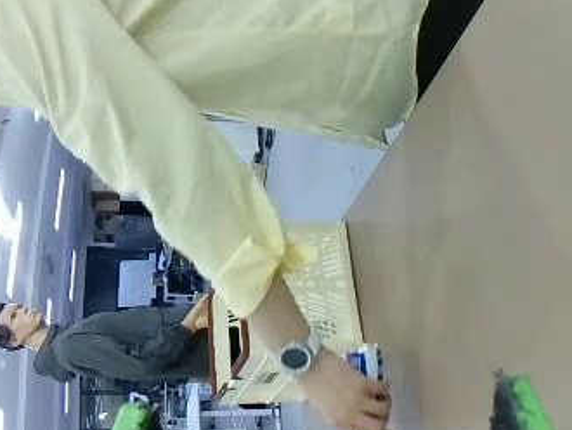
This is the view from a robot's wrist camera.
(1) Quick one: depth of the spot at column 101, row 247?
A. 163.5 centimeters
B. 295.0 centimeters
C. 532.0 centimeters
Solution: C
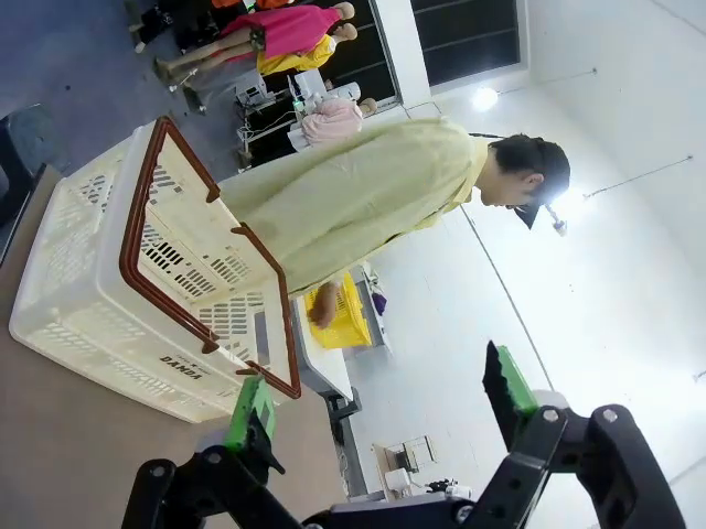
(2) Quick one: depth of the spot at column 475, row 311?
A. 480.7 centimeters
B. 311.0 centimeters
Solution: A
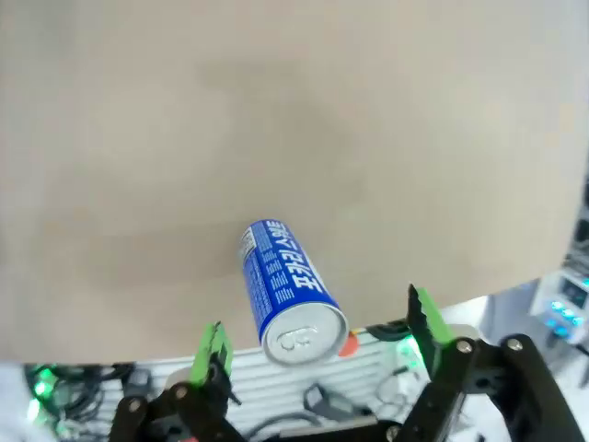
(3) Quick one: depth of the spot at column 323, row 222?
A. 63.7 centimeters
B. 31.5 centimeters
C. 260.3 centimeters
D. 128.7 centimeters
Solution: B
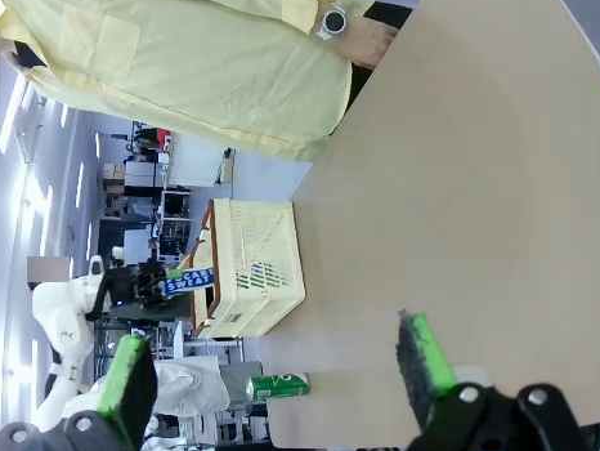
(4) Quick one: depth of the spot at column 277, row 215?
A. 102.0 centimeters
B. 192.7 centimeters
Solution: A
